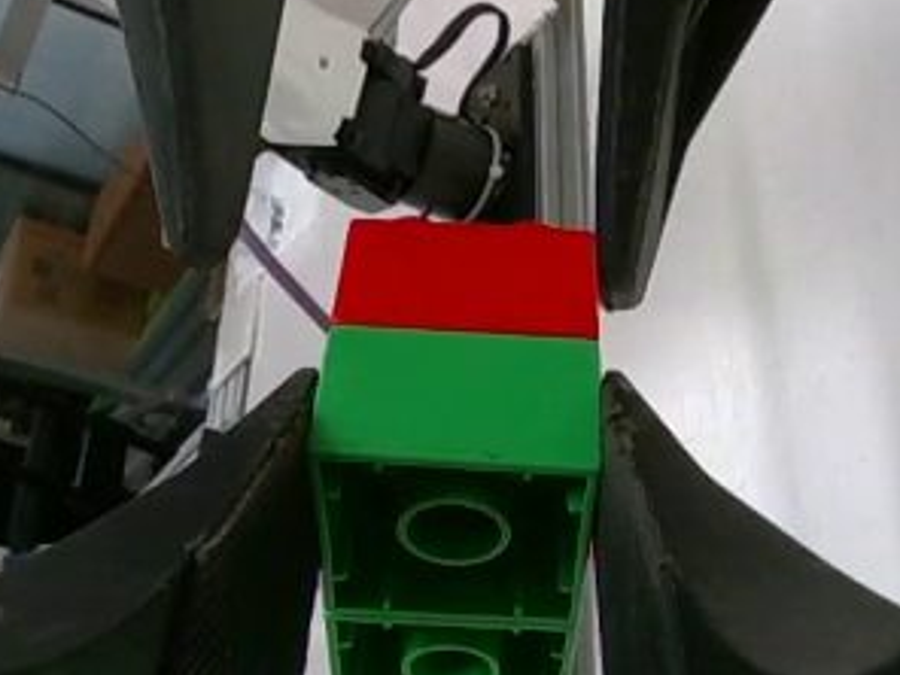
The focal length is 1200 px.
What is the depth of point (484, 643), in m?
0.156
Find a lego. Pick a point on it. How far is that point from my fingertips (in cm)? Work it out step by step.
Where the fingertips would meet: pixel (464, 394), depth ≈ 14.9 cm
Lego: pixel (415, 275), depth ≈ 14.4 cm
Ahead = object depth - fingertip depth = 14.4 - 14.9 = -0.5 cm
Right of the fingertips ≈ -0.6 cm
Down from the fingertips ≈ -1.5 cm
Straight-line distance = sqrt(ahead^2 + right^2 + down^2) = sqrt((-0.5)^2 + (-0.6)^2 + (-1.5)^2) = 1.7 cm
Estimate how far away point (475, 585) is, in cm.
14.6
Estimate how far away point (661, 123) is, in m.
0.160
